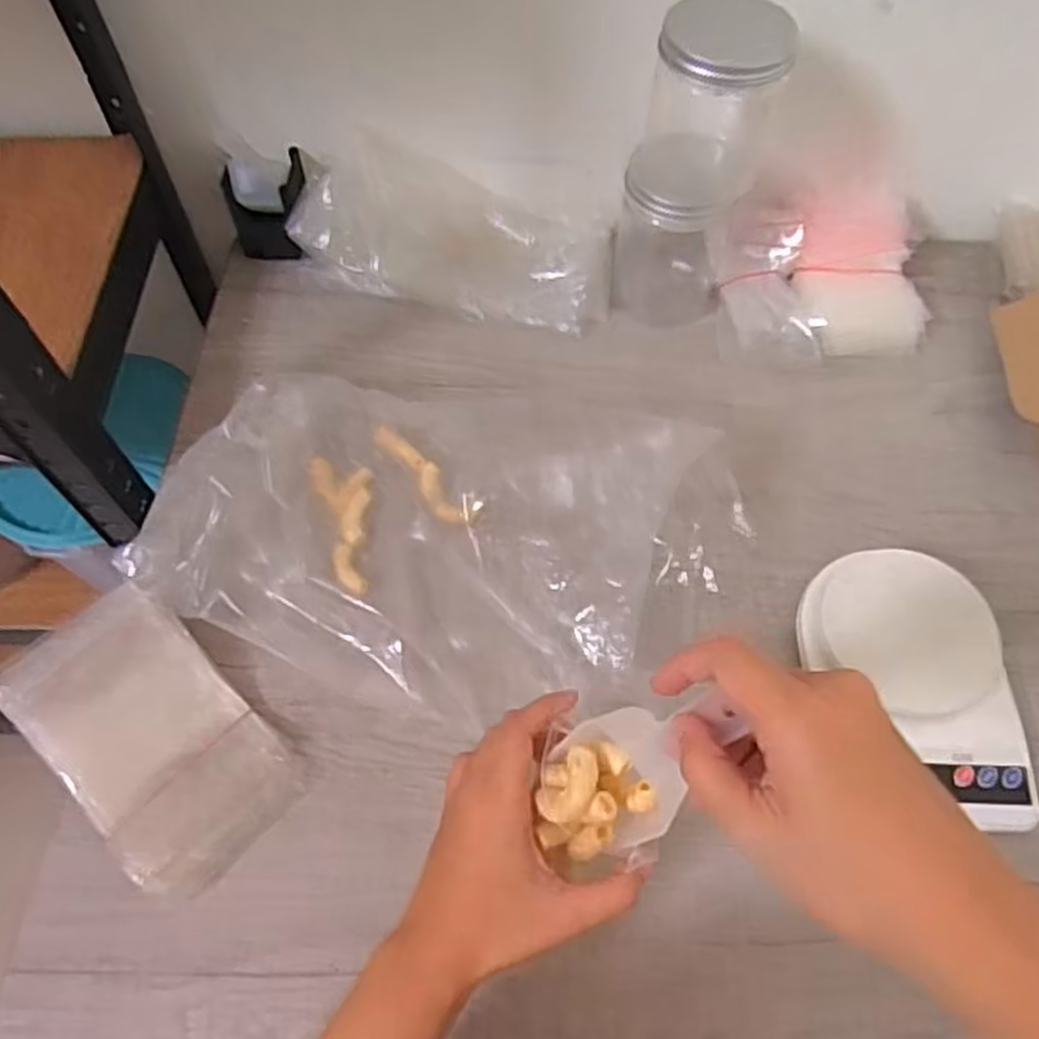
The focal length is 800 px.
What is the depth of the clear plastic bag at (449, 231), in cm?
69.4
